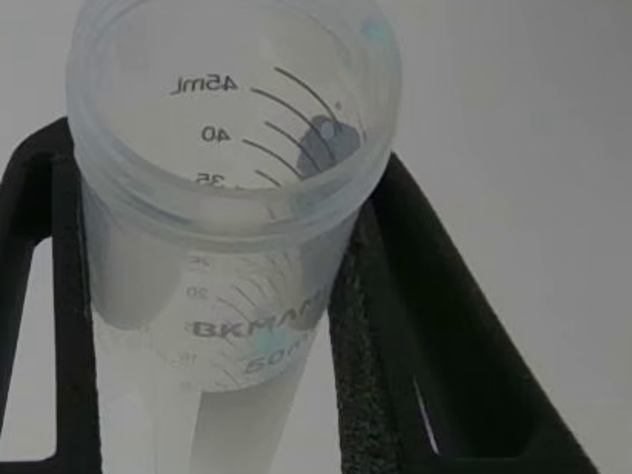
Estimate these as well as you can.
- Distance of the spot at pixel [257, 276] from camera < 59 millimeters? (yes/no)
- no
- Distance of the spot at pixel [331, 447] from camera < 200 millimeters? (yes/no)
- no
- Distance of the spot at pixel [429, 40] from camera < 200 millimeters? (yes/no)
- no
- Distance of the spot at pixel [451, 34] from camera < 800 millimeters? (yes/no)
- yes
- Distance of the spot at pixel [420, 163] from camera < 300 millimeters? (yes/no)
- no
- Distance of the spot at pixel [452, 211] from camera < 530 millimeters? (yes/no)
- yes
